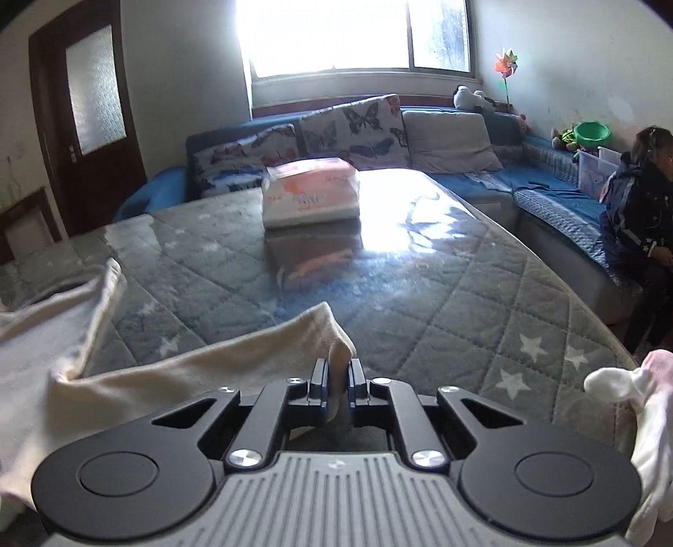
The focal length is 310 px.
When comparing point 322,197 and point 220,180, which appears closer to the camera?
point 322,197

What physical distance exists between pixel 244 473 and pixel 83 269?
0.49 meters

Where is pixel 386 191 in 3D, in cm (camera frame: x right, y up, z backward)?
(7.6, 15.4, -45.8)

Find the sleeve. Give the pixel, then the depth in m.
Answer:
[328, 328], 0.166 m

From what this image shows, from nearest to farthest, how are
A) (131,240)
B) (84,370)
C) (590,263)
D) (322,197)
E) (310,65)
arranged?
(84,370), (322,197), (131,240), (590,263), (310,65)

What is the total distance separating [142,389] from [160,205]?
1.31m

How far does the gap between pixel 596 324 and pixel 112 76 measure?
284.7 cm

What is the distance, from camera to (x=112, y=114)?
5.399 feet

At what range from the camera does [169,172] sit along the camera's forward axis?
58.51 inches

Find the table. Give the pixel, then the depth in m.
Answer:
(442, 295), 0.246 m

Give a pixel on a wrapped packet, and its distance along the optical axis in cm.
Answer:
(311,192), 36.1 cm

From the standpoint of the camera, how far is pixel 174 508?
0.04 m

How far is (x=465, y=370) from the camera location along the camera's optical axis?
18.2cm

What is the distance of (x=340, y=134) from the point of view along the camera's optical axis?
1.64 meters

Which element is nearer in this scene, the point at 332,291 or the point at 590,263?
the point at 332,291

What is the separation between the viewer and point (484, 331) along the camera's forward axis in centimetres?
20.7

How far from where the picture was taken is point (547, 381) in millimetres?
163

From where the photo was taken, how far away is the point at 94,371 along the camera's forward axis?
19.8 cm

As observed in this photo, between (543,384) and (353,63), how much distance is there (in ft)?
9.41

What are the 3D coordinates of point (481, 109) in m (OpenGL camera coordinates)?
(1.046, 1.321, -1.804)
